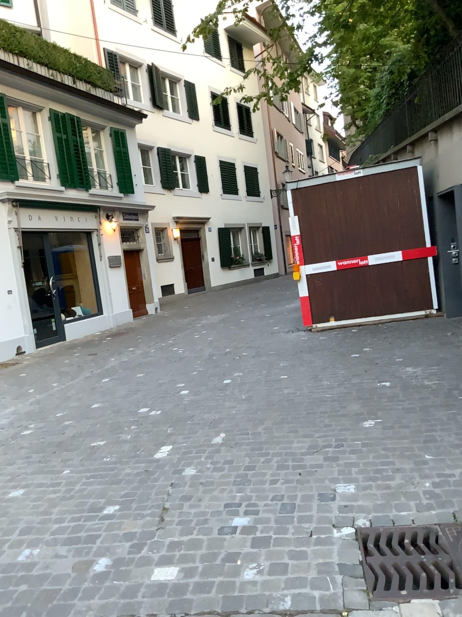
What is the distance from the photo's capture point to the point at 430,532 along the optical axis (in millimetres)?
2400

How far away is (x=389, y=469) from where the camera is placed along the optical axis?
301cm

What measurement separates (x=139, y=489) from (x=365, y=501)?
139 centimetres

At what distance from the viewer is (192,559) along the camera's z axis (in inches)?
94.1

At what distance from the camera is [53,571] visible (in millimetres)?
2461

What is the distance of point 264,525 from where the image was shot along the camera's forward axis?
2.59m

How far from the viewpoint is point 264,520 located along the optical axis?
8.66ft

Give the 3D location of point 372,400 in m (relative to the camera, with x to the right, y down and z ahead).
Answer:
(1.20, 0.83, 4.31)

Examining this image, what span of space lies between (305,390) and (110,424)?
1.86 m

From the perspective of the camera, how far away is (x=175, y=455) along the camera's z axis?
372 centimetres

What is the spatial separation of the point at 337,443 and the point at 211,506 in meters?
1.07

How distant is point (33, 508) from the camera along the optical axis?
314 centimetres

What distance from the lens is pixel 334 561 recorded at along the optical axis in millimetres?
2246

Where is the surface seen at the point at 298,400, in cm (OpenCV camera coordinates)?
(62, 89, 466)

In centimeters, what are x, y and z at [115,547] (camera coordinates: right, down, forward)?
(-58, 124, 259)
